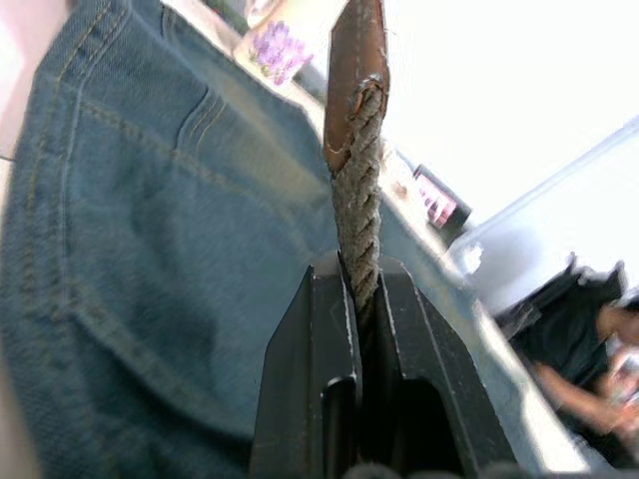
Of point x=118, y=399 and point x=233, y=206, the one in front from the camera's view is point x=118, y=399.
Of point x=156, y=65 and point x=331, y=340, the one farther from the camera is point x=156, y=65.
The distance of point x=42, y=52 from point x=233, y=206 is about 11.9 centimetres.
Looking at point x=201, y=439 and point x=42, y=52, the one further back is point x=42, y=52.
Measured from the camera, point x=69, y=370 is 10.8 centimetres away.
